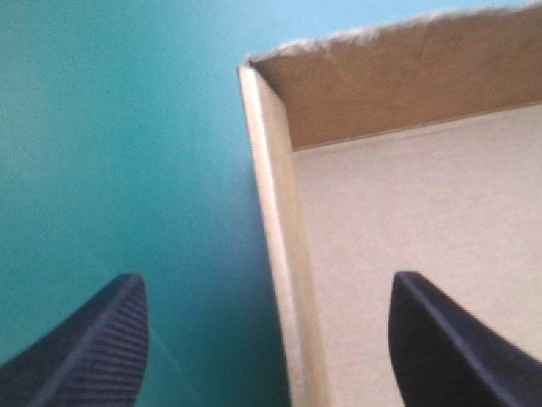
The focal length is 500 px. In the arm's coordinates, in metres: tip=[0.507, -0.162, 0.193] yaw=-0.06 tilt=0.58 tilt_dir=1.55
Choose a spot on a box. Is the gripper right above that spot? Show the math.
Box: at (425, 145)
Going straight down, the gripper lands at: (273, 307)
Error right in the image ≈ 0.071 m
Error up in the image ≈ 0.068 m
Image right, in the arm's axes = (cos(yaw), sin(yaw)) = (cos(-0.06), sin(-0.06)) = (0.998, -0.060)
Image up, in the arm's axes = (-sin(yaw), cos(yaw)) = (0.060, 0.998)
Move = error right × image right + error up × image up = 0.071 × (0.998, -0.060) + 0.068 × (0.060, 0.998) = (0.075, 0.064) m
Target = tip + move = (0.507, -0.162) + (0.075, 0.064) = (0.582, -0.098) m
Length of the move = √(0.075² + 0.064²) = 0.099 m
Lined up (within 0.02 m)? 0.099 ≥ 0.02, so no
